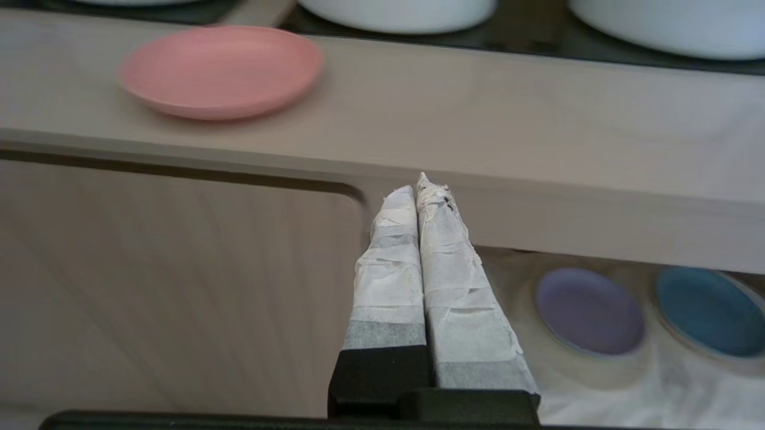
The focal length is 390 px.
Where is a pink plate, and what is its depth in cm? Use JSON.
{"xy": [222, 69], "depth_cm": 44.2}
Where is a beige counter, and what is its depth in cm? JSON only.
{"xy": [537, 126], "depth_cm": 39.5}
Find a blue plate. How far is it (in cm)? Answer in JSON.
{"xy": [712, 310], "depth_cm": 73.0}
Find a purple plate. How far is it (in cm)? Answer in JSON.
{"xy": [588, 310], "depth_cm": 72.4}
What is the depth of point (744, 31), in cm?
49.8
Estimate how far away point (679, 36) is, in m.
0.516
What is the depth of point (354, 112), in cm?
39.1
